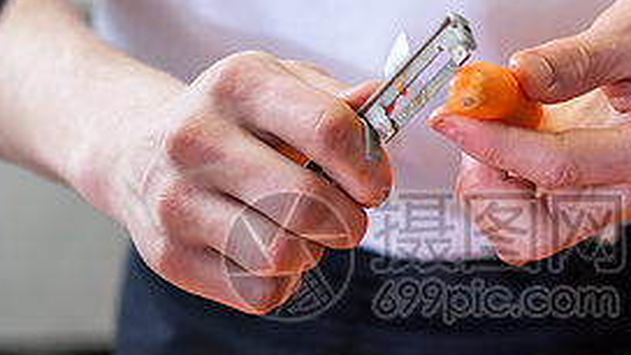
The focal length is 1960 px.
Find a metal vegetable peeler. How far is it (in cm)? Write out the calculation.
Location: (404, 80)
Edge pixels: (365, 151), (467, 22)
Span in the image = √((467 − 365)² + (151 − 22)²) = 164 px
Physical span ≈ 7.3 cm
Depth = focal length × physical span ÷ span in the image = 1960 × 7.3 ÷ 164 = 87.2 cm
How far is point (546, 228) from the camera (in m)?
0.99
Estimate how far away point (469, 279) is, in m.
1.22
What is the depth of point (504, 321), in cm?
126.0
